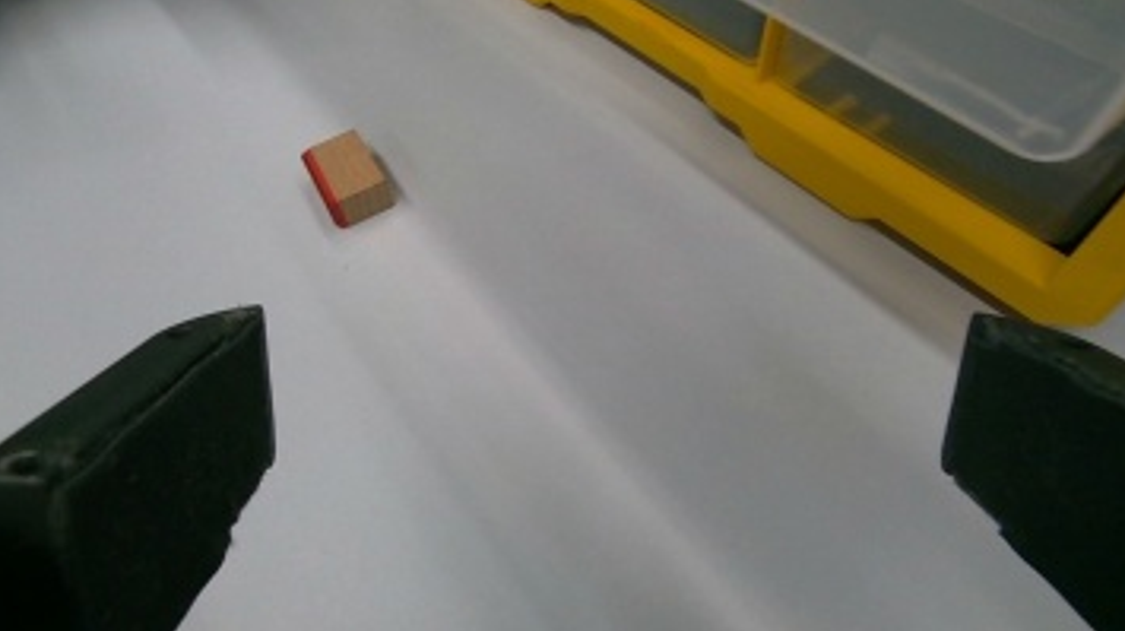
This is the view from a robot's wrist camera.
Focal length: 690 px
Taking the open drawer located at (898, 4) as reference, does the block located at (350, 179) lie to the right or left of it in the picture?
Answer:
left
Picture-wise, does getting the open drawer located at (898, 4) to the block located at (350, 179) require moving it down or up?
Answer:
down
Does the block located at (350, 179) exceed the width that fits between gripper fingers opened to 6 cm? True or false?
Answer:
false
